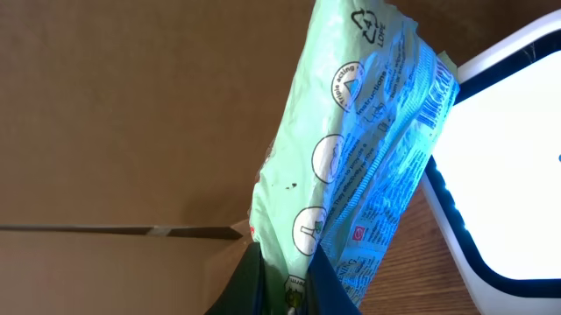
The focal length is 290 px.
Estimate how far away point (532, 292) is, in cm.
10.8
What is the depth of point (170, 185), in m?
0.35
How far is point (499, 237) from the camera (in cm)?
11.7
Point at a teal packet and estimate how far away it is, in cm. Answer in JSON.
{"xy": [331, 122], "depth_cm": 7.7}
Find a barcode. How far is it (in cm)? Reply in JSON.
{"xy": [431, 108], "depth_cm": 11.9}
